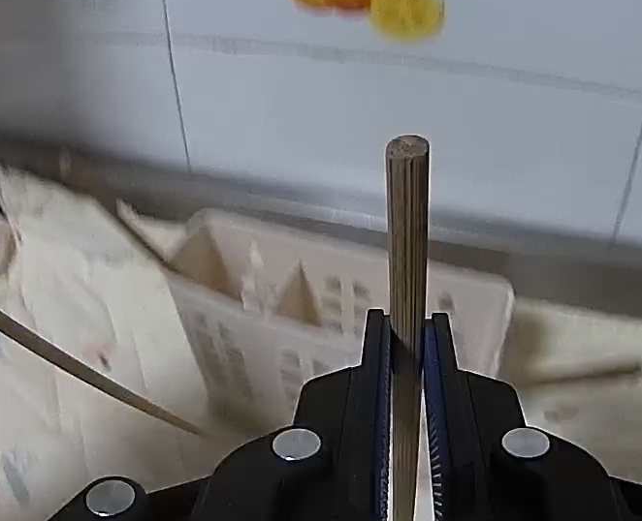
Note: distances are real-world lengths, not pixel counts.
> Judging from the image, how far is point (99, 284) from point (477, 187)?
342 mm.
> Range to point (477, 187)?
398 mm.
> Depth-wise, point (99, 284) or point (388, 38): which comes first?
Point (388, 38).
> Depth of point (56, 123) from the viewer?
509 mm.
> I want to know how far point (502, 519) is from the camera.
74 mm.
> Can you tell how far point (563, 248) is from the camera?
387 mm.
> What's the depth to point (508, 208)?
401 mm.
